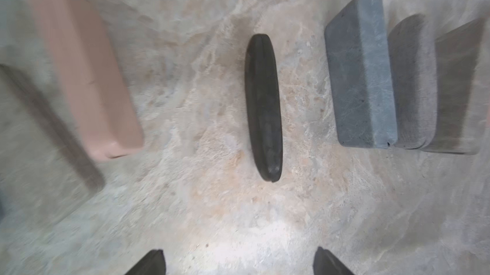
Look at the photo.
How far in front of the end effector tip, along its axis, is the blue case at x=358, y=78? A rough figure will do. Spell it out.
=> sixteen centimetres
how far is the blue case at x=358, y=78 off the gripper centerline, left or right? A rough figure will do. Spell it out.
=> right thirteen centimetres
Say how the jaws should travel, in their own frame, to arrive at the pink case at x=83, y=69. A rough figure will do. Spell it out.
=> left thirteen centimetres, then up seven centimetres, then forward eleven centimetres
